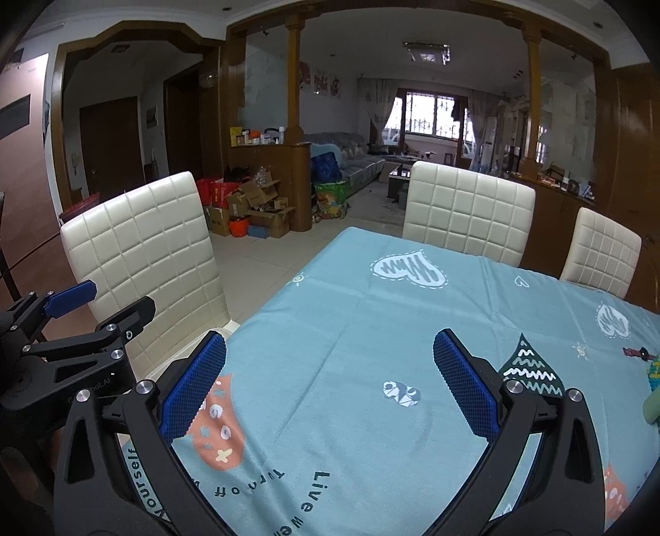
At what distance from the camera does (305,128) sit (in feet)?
12.103

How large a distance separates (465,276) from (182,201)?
714mm

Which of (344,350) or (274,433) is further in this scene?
(344,350)

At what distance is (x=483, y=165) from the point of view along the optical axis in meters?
4.416

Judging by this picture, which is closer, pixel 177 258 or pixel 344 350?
pixel 344 350

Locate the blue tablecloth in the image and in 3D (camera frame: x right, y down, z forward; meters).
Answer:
(371,330), at (0.066, 0.104, 0.386)

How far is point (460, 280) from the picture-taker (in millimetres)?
500

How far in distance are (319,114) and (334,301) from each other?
439.3 cm

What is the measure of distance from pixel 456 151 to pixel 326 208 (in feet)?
13.577

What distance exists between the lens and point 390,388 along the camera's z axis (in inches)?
11.54

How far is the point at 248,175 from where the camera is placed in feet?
7.826

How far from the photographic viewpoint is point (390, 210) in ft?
10.293

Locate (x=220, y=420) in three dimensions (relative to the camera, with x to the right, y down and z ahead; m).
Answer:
(-0.128, 0.183, 0.238)

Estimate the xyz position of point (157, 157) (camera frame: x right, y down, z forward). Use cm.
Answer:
(-259.4, -161.2, 293.5)

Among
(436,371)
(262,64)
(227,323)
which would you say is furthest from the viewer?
(262,64)

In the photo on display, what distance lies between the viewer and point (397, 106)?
193.67 inches

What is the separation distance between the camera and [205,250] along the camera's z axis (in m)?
0.659

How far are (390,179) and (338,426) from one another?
341.7cm
